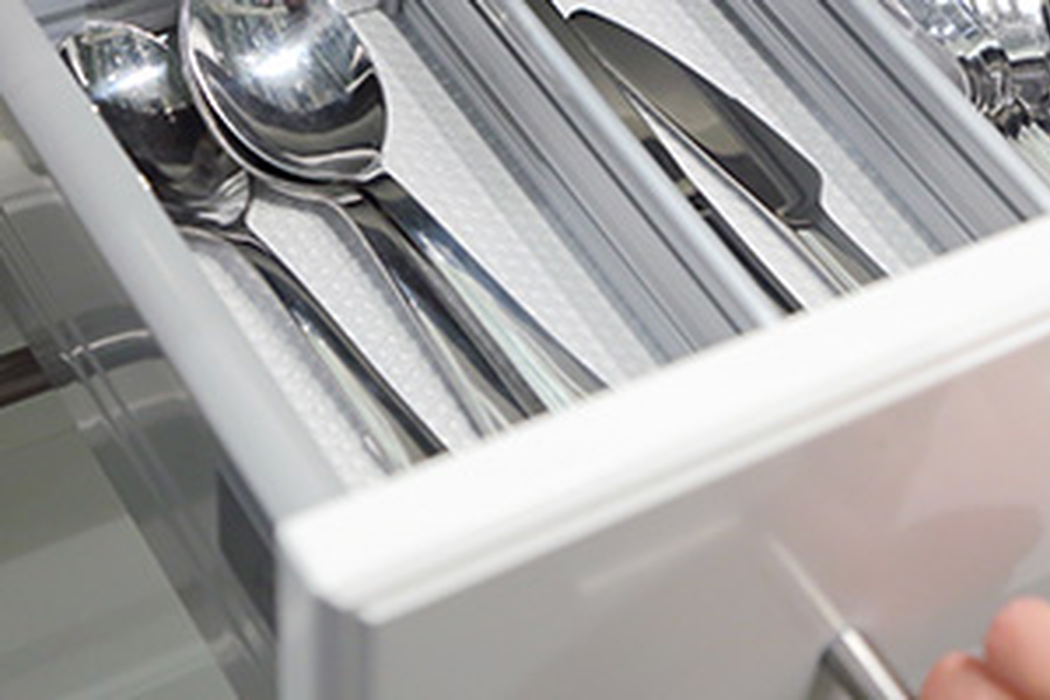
[request] What's farther from the viewpoint: the knife at (733,145) or the point at (950,561)?
[reply] knife at (733,145)
[request] What's farther from the viewpoint: the point at (971,379) or the point at (197,8)?
[reply] point at (197,8)
[request] What's the camera's distance to the point at (792,222)? Use centimeters. Just the number.
[reply] 97.3
